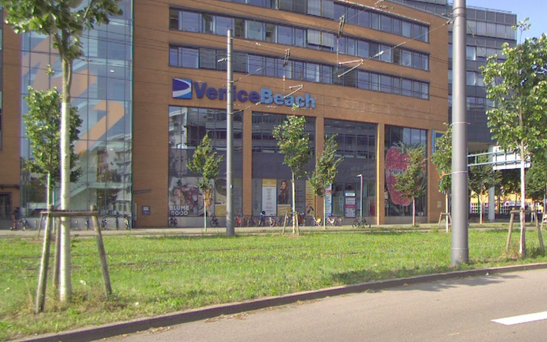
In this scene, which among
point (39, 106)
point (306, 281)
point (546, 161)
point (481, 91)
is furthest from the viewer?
point (546, 161)

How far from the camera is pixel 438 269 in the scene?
9.35 metres

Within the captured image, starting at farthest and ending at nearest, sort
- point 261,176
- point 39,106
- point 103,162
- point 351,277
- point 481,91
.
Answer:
point 261,176 > point 103,162 > point 39,106 > point 481,91 > point 351,277

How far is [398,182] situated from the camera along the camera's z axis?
146 feet

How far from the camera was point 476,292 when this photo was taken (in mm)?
7590

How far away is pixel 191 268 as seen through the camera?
10.00m

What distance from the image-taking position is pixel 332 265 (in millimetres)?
10066

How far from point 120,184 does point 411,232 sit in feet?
80.0

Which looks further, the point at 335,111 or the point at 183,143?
the point at 335,111

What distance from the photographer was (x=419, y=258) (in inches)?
436

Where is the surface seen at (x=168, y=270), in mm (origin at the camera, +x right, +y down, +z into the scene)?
(-2156, 1968, 9916)

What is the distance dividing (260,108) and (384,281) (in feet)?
128

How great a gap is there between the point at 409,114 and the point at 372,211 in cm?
1160

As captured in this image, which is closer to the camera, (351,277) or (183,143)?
(351,277)

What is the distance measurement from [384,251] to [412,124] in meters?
43.3

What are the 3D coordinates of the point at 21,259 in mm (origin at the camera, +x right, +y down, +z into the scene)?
(-6482, 2210, 12494)

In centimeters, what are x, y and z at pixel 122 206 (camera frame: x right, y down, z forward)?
(-1401, 321, 4533)

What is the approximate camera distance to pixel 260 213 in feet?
146

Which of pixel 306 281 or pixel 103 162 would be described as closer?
pixel 306 281

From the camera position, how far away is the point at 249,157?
45.9 metres

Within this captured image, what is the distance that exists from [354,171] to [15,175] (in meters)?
31.3

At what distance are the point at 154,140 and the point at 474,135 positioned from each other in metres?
41.1

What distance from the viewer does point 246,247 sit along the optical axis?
1624 cm
